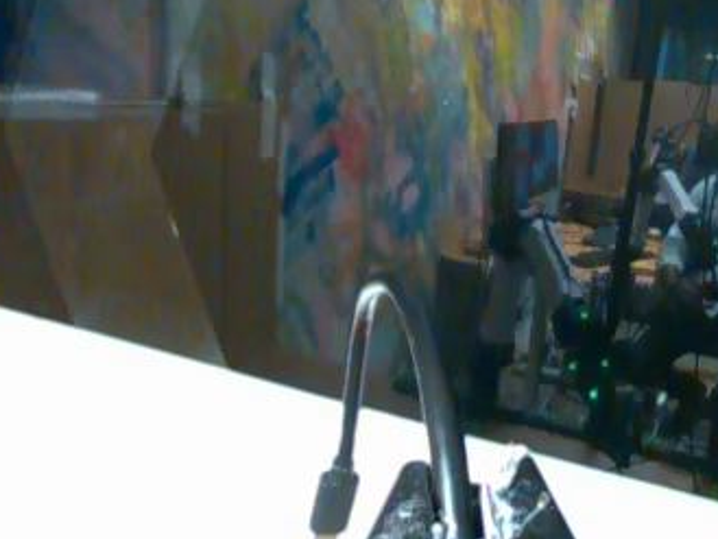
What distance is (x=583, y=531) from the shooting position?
57.3cm

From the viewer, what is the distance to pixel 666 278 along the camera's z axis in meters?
0.54

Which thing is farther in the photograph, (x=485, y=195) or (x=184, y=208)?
(x=184, y=208)

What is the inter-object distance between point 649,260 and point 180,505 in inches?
21.57

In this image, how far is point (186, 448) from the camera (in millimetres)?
759

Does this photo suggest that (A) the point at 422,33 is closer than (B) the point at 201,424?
Yes

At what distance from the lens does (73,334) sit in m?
0.85

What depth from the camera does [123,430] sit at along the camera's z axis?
79.9 centimetres

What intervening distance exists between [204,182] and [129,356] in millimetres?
220

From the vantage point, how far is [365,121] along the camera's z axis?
2.053 ft

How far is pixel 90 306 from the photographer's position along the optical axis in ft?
2.77

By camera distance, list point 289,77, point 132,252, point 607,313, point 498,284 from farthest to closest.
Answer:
point 132,252 → point 289,77 → point 498,284 → point 607,313

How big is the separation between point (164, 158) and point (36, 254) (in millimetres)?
234

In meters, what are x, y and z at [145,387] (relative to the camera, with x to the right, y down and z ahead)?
(-0.218, 0.123, 0.770)

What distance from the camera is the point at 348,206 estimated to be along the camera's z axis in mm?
653

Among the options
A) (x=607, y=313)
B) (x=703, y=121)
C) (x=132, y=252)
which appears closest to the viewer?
(x=703, y=121)

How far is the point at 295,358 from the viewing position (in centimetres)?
72.1

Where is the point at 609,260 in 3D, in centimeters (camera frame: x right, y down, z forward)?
(20.3, -0.7, 55.2)

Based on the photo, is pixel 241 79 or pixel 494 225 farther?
pixel 241 79

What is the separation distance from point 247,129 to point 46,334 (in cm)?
36.7

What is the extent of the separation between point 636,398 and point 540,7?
1.067 ft

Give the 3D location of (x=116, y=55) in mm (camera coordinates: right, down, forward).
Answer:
(-239, -214, 743)

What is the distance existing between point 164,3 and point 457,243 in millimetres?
366
